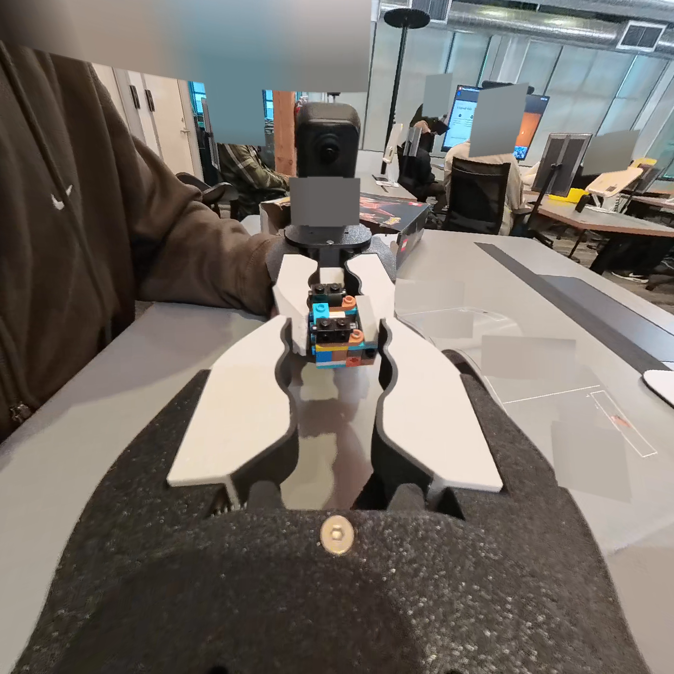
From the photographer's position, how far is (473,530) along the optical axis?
5.1 cm

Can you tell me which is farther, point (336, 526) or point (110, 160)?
point (110, 160)

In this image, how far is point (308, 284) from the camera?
18.6cm

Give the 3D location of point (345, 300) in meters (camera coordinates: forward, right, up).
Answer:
(0.153, 0.004, 0.020)

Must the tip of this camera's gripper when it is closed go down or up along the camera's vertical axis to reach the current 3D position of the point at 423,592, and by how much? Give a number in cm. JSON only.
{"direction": "down", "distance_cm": 4.8}

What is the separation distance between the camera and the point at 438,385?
8.9 centimetres

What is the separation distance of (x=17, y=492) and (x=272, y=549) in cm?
22.3

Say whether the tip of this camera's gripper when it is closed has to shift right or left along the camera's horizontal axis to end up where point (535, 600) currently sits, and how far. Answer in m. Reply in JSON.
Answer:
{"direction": "right", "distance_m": 0.031}

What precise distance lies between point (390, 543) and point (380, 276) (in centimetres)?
17.1

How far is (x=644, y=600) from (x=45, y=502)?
0.337 meters

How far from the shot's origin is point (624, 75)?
191.96 inches

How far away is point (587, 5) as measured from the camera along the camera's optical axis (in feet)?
12.055

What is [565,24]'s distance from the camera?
4398 millimetres

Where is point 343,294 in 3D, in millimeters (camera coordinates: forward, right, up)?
(149, 4, 23)

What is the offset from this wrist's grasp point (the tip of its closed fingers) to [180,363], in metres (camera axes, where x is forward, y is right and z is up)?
(0.123, -0.147, -0.033)

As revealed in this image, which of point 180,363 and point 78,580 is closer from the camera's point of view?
point 78,580

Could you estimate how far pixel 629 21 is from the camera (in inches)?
167.79

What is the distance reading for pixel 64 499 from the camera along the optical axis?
16.7 cm

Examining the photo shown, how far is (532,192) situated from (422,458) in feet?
10.737

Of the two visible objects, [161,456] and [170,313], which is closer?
[161,456]

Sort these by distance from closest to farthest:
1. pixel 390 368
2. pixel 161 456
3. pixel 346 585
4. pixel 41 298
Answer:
pixel 346 585 < pixel 161 456 < pixel 390 368 < pixel 41 298

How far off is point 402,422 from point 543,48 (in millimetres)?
7942

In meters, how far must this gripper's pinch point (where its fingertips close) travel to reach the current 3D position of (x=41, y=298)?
0.240

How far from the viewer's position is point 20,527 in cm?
15.4

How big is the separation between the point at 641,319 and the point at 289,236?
1.751 feet

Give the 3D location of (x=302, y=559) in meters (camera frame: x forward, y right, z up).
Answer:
(0.047, -0.006, -0.037)

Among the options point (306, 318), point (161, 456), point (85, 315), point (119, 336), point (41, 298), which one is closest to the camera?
point (161, 456)
